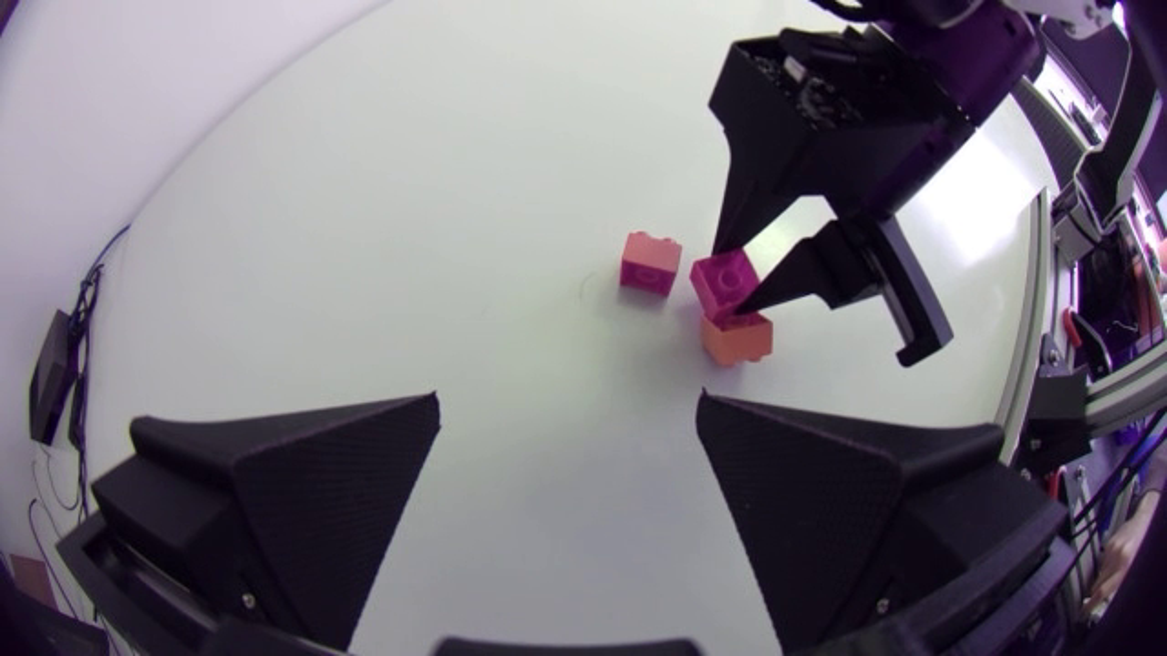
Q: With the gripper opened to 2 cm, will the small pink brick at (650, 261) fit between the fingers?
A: nope
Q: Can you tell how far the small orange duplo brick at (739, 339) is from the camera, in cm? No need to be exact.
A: approximately 20 cm
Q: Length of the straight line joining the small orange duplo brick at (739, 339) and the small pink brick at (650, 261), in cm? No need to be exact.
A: approximately 6 cm
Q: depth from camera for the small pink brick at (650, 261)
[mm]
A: approximately 224 mm
